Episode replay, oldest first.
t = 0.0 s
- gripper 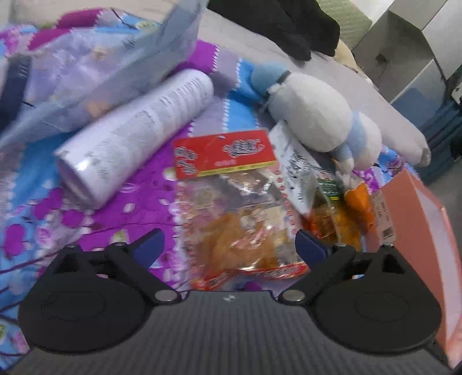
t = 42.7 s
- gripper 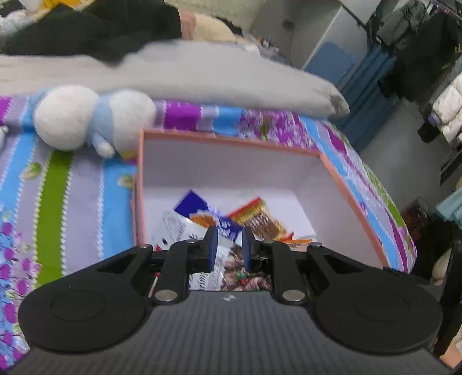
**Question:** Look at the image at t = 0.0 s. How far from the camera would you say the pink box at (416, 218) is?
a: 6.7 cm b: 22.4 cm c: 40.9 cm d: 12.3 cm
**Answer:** b

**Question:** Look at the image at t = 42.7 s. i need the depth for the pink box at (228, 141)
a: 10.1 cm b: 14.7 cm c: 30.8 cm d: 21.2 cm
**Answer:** c

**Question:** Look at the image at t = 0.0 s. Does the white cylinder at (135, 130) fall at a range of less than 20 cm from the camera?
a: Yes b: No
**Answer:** a

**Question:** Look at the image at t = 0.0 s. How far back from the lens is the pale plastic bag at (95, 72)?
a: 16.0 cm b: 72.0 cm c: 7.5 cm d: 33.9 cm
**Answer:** a

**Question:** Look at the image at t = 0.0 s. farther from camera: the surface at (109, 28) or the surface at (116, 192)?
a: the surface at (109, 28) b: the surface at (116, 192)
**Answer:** a

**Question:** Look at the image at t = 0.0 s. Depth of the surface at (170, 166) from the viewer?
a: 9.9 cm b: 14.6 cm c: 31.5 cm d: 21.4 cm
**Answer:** d

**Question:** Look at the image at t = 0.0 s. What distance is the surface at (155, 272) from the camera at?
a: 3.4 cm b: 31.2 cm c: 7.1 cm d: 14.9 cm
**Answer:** d

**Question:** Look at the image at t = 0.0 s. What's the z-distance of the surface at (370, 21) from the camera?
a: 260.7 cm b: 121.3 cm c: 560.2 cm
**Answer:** b

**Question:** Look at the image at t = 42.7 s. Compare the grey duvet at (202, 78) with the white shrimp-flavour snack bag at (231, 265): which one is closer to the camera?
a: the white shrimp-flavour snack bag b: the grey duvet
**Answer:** a

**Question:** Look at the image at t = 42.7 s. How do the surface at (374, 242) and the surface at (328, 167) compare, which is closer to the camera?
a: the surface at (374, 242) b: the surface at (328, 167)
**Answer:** a

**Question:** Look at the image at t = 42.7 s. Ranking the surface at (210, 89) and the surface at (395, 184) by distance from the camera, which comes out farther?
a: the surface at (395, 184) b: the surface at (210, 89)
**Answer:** a

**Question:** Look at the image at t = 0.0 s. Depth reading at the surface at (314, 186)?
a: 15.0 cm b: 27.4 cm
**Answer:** b

